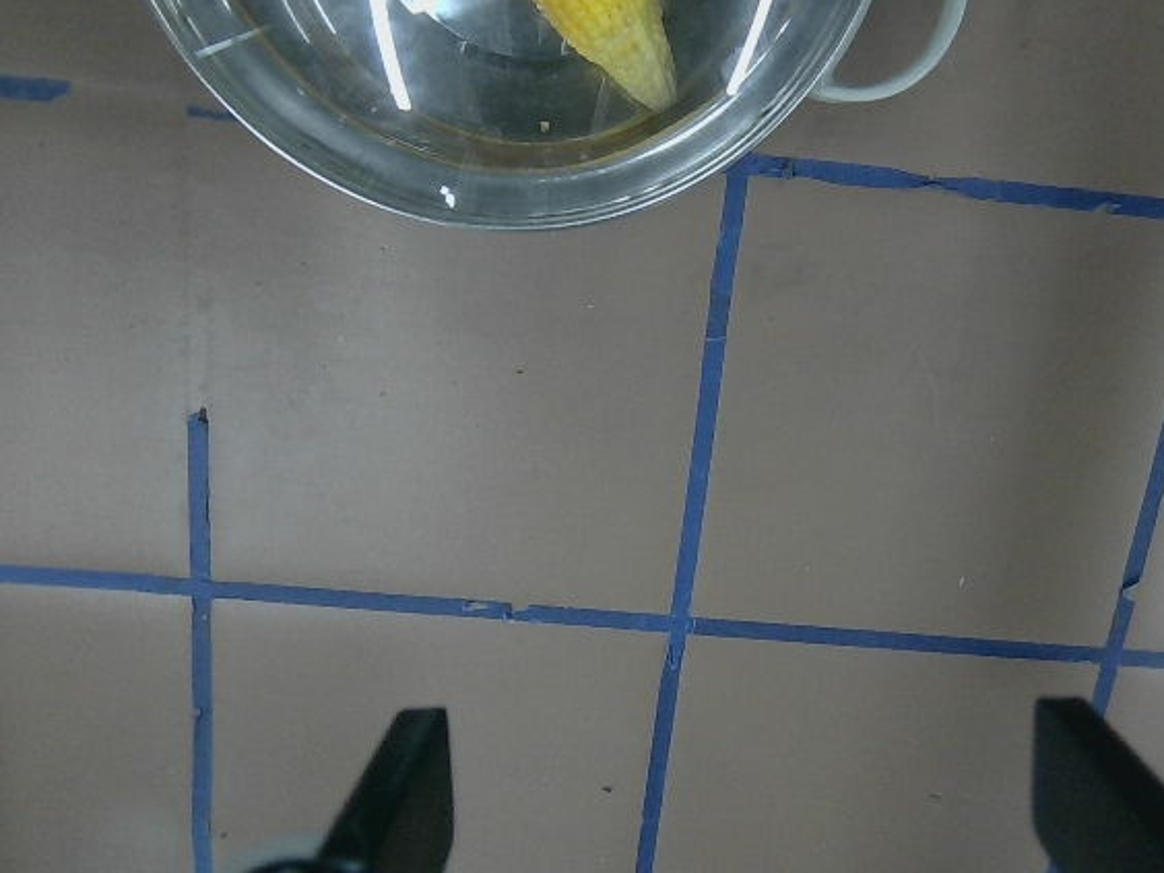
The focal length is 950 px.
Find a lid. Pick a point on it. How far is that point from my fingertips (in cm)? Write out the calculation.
Where the fingertips would meet: at (737, 729), depth ≈ 16.0 cm
Lid: at (397, 52), depth ≈ 39.1 cm
Forward = object depth - fingertip depth = 39.1 - 16.0 = 23.1 cm
Right of the fingertips ≈ -12.4 cm
Down from the fingertips ≈ -19.1 cm
Total distance = √(forward² + right² + down²) = √(23.1² + (-12.4)² + (-19.1)²) = 32.4 cm
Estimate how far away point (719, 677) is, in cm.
51.1
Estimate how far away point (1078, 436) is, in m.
0.484
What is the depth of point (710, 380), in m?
0.468
